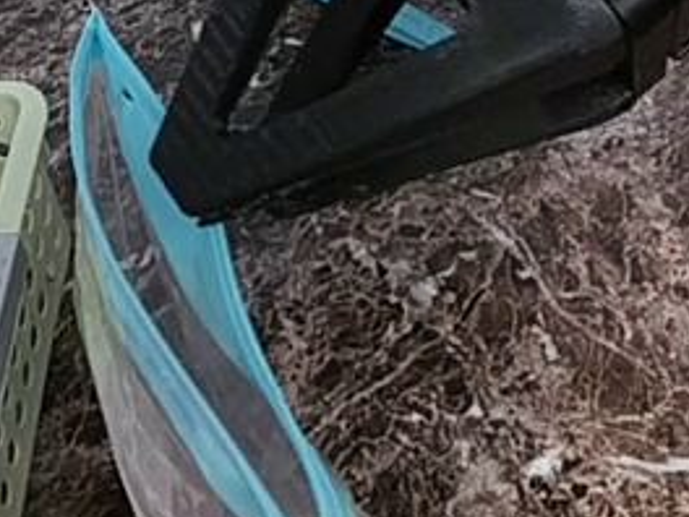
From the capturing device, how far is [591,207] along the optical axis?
1.161 feet

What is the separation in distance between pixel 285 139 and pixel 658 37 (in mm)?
61

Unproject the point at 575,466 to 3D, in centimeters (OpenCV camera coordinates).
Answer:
(7.8, 7.1, 29.5)

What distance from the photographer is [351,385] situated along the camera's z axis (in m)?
0.317

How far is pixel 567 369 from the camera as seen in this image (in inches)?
12.39

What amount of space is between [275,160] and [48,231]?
0.201m

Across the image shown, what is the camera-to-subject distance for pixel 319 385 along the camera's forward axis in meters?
0.317

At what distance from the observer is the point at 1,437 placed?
0.877ft

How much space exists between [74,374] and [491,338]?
0.505 feet

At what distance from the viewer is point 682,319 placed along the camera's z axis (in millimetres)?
323

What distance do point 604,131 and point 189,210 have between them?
0.266m

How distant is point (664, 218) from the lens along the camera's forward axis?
34.9 centimetres

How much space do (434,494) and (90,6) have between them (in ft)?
0.992

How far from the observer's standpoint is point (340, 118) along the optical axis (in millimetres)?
136

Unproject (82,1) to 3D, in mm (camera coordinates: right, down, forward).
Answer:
(-138, -133, 443)

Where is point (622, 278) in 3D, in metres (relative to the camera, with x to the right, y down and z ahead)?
(0.107, 0.009, 0.334)

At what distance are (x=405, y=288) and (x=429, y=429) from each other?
0.058 meters

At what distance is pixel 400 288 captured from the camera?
338 millimetres
